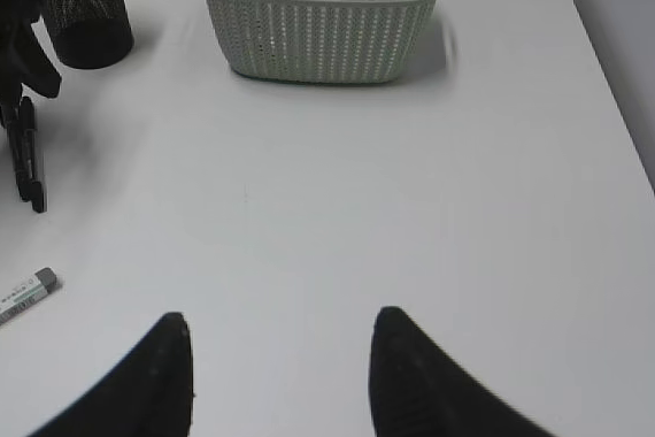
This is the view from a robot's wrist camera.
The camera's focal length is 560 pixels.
Along the approach direction, how far must the gripper still advance to reach the point at (12, 303)? Tell me briefly.
Estimated 224 millimetres.
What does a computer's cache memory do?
It keeps frequently used data close to the processor so it can be reached faster.
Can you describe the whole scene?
Two dark gripper fingers extend from the bottom of the view over a mostly empty white tabletop. A grey-green basket with a textured pattern sits at the top, with a dark cylindrical container to its left. Dark pen-like items and a small pale stick with a grey end lie along the left side.
After going 150 millimetres forward, am I still short of the pens at (29, 154)? (yes/no)
yes
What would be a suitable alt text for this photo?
Dark gripper fingers reach over a white table with a woven-look basket, dark pens and a container near its edges.
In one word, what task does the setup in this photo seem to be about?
Tidying
